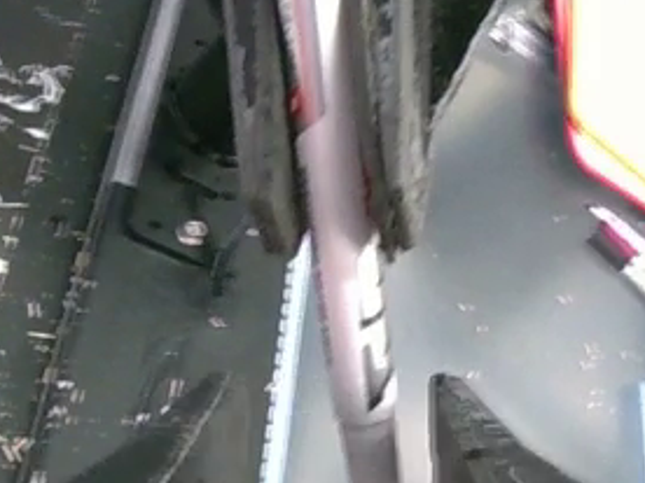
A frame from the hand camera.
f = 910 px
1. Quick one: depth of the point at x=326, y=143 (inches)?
Around 4.9 inches.
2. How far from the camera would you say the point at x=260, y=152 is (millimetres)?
125 millimetres, roughly.
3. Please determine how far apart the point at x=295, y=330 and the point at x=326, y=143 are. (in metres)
Roughly 0.423 metres.
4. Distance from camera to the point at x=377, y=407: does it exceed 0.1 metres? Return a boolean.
True
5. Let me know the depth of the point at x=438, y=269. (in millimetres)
Around 642 millimetres.
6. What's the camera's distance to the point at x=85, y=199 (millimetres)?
Close to 507 millimetres.
